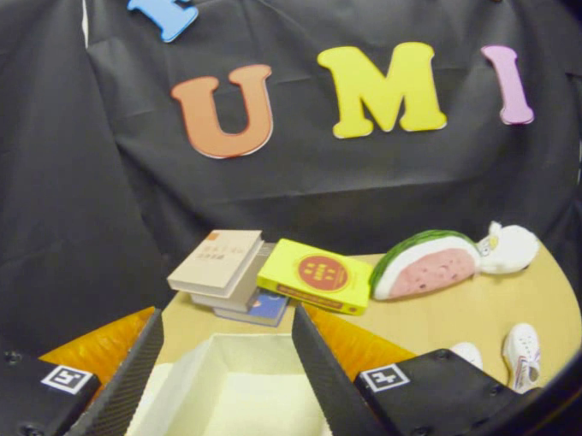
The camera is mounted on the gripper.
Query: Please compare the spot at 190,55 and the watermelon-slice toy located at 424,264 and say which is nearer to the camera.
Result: The watermelon-slice toy located at 424,264
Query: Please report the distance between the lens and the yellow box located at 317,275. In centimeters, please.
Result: 63.5 centimeters
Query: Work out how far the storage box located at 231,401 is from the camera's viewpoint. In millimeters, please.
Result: 376 millimeters
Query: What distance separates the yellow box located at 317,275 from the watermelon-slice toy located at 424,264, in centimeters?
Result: 25.6 centimeters
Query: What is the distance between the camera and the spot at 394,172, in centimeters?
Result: 79.4 centimeters
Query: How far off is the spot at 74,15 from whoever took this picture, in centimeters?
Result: 52.2 centimeters
